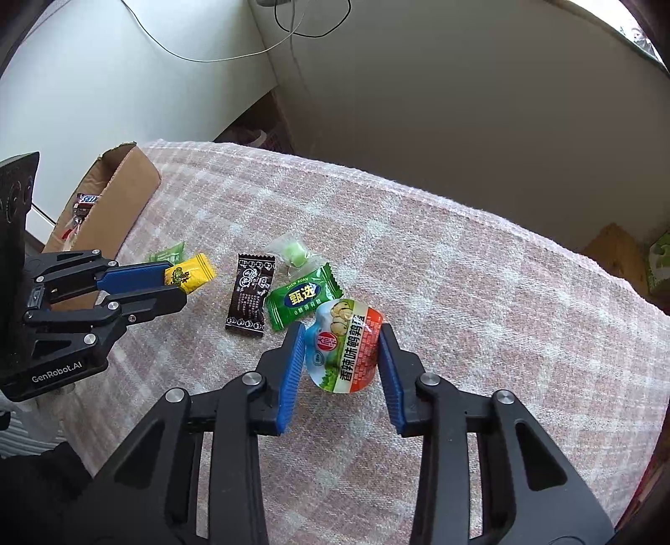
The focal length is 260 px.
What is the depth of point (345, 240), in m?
0.170
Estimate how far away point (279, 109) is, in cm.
66.0
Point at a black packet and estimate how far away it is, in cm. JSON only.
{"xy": [248, 293], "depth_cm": 15.4}
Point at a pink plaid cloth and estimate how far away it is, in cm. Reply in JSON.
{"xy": [460, 273], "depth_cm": 14.6}
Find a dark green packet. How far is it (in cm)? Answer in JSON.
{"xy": [303, 295], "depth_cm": 15.1}
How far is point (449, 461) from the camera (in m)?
0.043
